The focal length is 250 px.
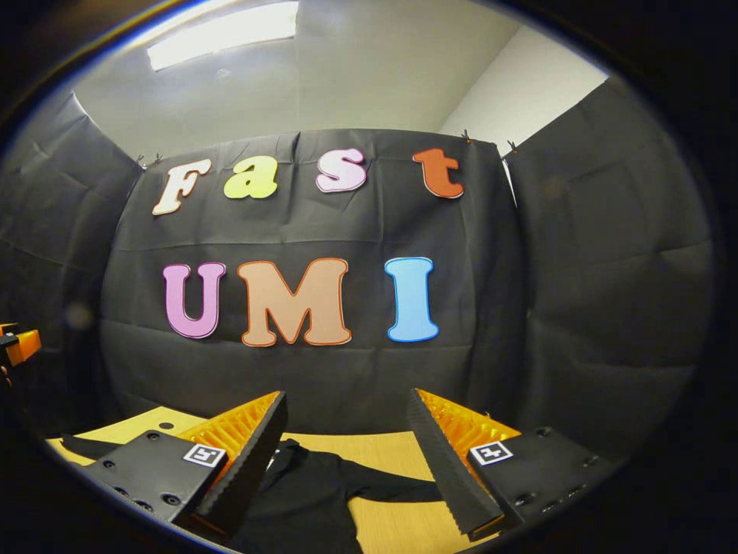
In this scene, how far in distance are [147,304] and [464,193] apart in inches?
53.53

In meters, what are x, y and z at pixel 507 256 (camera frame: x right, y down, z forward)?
(0.588, -0.111, 0.959)

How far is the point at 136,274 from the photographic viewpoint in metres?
0.66

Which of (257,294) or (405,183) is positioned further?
(405,183)

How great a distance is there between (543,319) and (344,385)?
84.0cm

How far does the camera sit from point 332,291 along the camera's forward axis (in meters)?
0.79

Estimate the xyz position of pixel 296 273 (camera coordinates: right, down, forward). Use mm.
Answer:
(-231, -16, 793)

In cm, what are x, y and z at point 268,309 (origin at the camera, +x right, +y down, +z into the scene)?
(-31.2, 11.2, 74.4)

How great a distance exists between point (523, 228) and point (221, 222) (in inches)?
51.60

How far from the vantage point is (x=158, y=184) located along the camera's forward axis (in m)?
0.80

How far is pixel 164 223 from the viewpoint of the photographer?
75.7cm

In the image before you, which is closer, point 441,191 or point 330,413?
point 330,413

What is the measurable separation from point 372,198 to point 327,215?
0.596 ft

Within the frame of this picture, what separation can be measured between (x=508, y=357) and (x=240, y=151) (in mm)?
1528

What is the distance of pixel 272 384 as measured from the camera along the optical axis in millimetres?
684

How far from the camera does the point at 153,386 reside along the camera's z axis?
552mm

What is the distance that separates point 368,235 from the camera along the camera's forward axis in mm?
867

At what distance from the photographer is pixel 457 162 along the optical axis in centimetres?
105.4

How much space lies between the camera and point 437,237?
2.994 ft

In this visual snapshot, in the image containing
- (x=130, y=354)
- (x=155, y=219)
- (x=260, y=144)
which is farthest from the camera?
(x=260, y=144)

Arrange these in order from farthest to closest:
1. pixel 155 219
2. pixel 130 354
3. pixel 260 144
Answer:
pixel 260 144
pixel 155 219
pixel 130 354

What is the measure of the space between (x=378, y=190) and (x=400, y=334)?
0.59 meters
